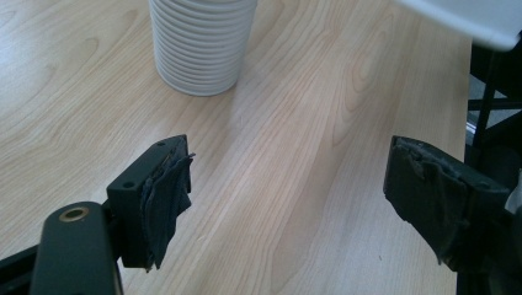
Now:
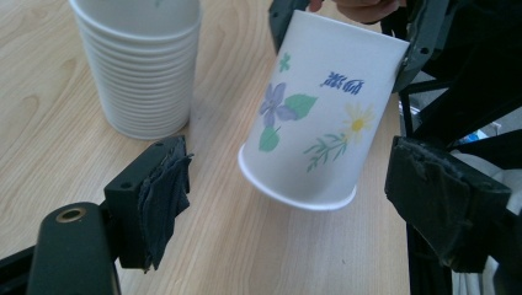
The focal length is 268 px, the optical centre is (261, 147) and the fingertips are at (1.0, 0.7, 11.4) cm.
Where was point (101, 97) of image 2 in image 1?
[155, 48]
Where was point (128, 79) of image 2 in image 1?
[182, 33]
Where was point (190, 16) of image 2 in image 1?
out of view
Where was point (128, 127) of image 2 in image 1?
[176, 80]
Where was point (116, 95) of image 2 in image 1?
[168, 48]
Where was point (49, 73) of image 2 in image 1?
[112, 19]
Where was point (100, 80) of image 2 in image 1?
[156, 31]
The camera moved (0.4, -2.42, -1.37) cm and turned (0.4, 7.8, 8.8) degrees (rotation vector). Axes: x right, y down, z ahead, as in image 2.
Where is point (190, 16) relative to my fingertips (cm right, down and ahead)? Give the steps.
Same point in image 1: out of view, so can't triangulate
Depth ≈ 15.4 cm
Right of the camera = (x − centre x) × depth ÷ focal length = (190 − 261) × 15.4 ÷ 268 = -4.1 cm
Down from the camera = (y − centre y) × depth ÷ focal length = (16 − 147) × 15.4 ÷ 268 = -7.5 cm
From the fingertips = (right, down, depth) − fingertips = (-4.1, -7.5, 15.4) − (1.0, 0.7, 11.4) = (-5.1, -8.2, 4.0) cm
Between the fingers? no
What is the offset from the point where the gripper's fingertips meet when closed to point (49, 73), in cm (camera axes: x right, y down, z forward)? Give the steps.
Same point in image 1: (112, 19)
Lens distortion: small
Corrected for the turn = (112, 19) rotated by (-0.4, -7.8, -8.8) degrees = (40, 38)
Disparity in y = 38 − 73 = -35 px
Pixels from centre = 38 − 147 = -109 px
Depth = (focal length × move down − pixels from centre × move ahead) ÷ disparity = (268 × (-2.42) − (-109) × (-1.37)) ÷ (-35) = (-648.56 − 149.33) ÷ (-35) = -797.89 ÷ (-35) = 22.8 cm
Right of the camera ≈ -18.2 cm
Down from the camera ≈ -6.4 cm
From the fingertips = (right, down, depth) − fingertips = (-18.2, -6.4, 22.8) − (1.0, 0.7, 11.4) = (-19.2, -7.1, 11.4) cm
Between the fingers? no
